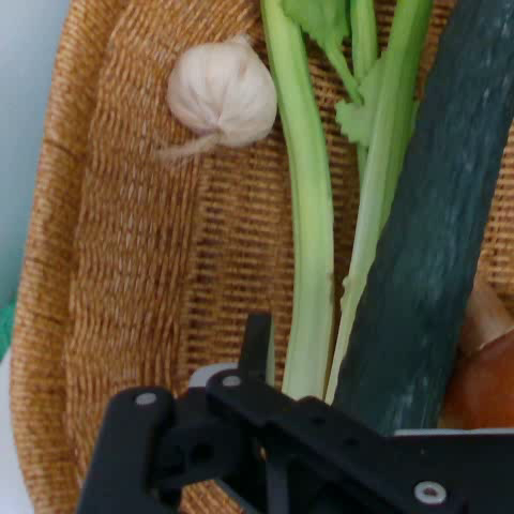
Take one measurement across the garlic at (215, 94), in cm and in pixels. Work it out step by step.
Actual size ≈ 4.7 cm
Endpoints: (167, 103), (273, 84)
Size in the image = √((273 - 167)² + (103 - 84)²) = 108 px
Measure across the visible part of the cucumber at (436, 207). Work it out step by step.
Actual size ≈ 3.3 cm
Endpoints: (395, 196), (486, 221)
Size in the image = √((486 - 395)² + (221 - 196)²) = 94 px
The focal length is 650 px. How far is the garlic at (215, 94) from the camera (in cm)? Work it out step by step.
Distance = focal length × actual size / size in the image = 650 × 4.7 / 108 = 28.3 cm
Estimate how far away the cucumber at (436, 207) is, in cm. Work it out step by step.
Distance = focal length × actual size / size in the image = 650 × 3.3 / 94 = 22.8 cm
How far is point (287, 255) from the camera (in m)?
0.311
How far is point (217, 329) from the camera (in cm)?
30.5
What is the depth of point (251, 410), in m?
0.124
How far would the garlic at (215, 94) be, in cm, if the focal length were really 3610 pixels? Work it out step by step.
Distance = focal length × actual size / size in the image = 3610 × 4.7 / 108 = 157.1 cm
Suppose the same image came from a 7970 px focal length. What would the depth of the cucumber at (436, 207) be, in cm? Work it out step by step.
Distance = focal length × actual size / size in the image = 7970 × 3.3 / 94 = 279.8 cm
